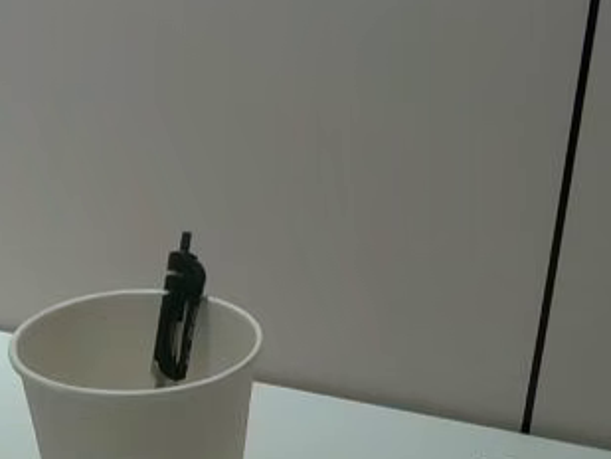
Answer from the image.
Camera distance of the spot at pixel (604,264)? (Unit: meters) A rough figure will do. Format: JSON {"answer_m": 0.40}
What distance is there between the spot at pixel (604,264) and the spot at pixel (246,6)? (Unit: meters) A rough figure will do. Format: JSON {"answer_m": 0.23}
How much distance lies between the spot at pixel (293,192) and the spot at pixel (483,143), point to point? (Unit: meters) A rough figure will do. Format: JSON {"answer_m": 0.11}
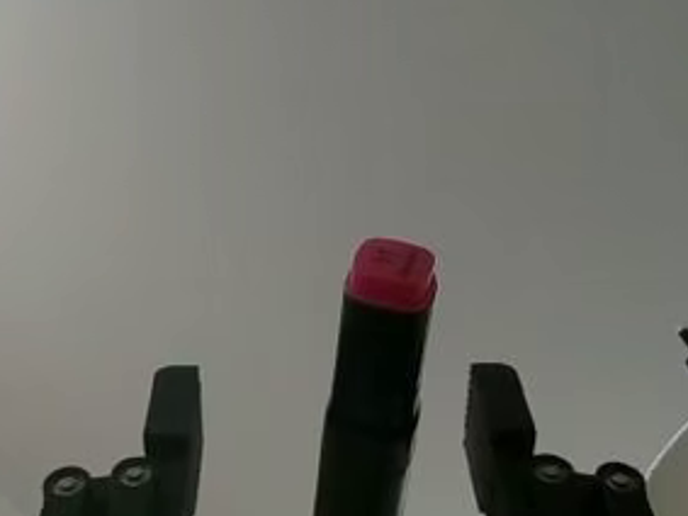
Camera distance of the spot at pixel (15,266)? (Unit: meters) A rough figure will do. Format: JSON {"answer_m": 0.75}
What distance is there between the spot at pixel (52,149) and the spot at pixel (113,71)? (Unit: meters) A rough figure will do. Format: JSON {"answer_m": 0.10}
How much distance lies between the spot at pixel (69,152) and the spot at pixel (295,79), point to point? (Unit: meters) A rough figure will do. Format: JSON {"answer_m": 0.20}
